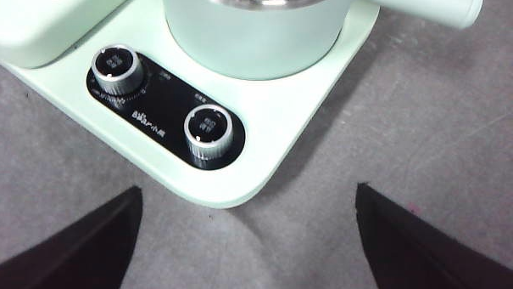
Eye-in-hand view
- Is it the lid at pixel column 25, row 26 or the pot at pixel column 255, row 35 that's closer to the gripper fingers?
= pot
